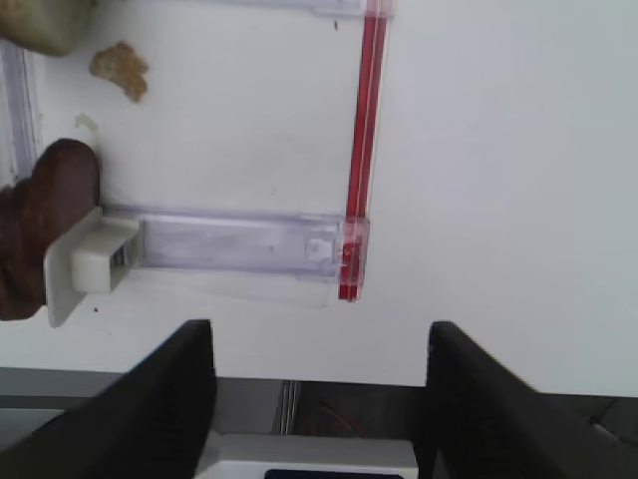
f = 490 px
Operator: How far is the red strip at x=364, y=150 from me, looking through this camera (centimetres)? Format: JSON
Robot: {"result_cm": 24.2}
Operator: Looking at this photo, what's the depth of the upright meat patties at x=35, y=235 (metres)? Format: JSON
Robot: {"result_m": 0.194}
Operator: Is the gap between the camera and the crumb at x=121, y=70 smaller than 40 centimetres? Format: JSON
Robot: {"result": true}
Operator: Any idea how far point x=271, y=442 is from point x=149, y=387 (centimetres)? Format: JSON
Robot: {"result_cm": 22.7}
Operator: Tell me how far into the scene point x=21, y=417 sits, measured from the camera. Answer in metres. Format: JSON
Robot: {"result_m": 0.484}
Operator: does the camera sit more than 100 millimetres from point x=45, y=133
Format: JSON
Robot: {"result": true}
